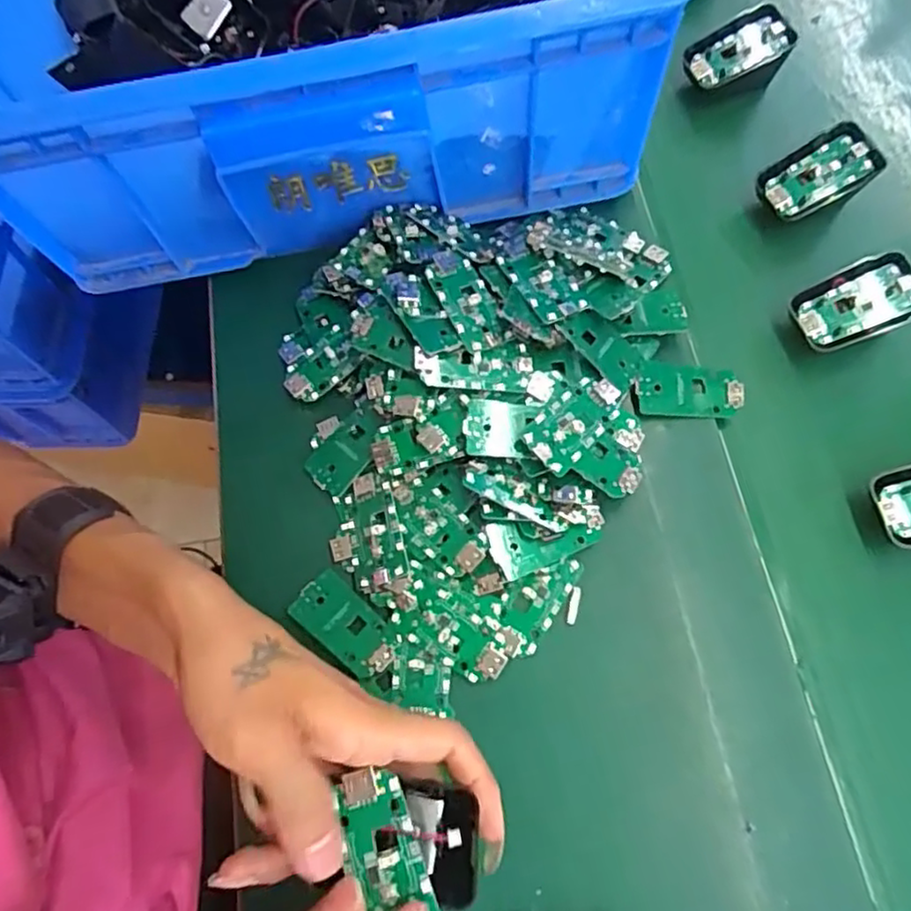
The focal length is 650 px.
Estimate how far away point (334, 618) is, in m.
0.35
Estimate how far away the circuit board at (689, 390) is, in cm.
38.4
